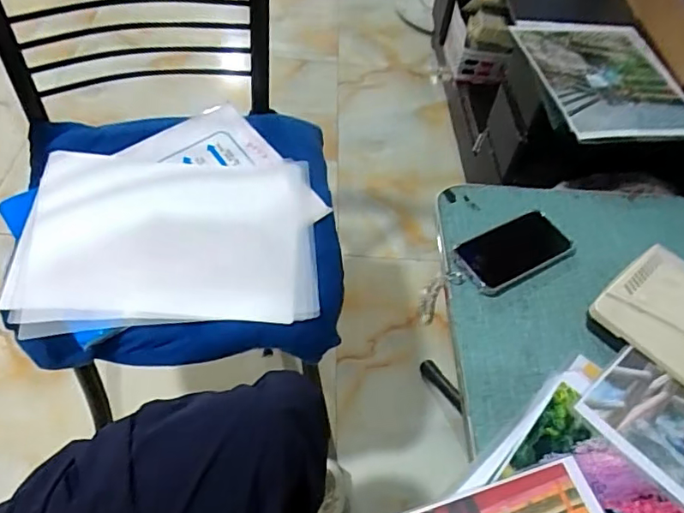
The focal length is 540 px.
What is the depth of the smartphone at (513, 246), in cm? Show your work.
Edges: (467, 274), (558, 229)
True size across the line of sight ~ 12.5 cm
Apparent size = sqrt((558 - 467)**2 + (274 - 229)**2) = 102 px
Distance from the camera = focal length * true size / apparent size = 540 * 12.5 / 102 = 66.2 cm
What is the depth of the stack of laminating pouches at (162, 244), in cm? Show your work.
Edges: (14, 248), (315, 262)
True size across the line of sight ~ 34.8 cm
Apparent size = sqrt((315 - 14)**2 + (262 - 248)**2) = 301 px
Distance from the camera = focal length * true size / apparent size = 540 * 34.8 / 301 = 62.4 cm
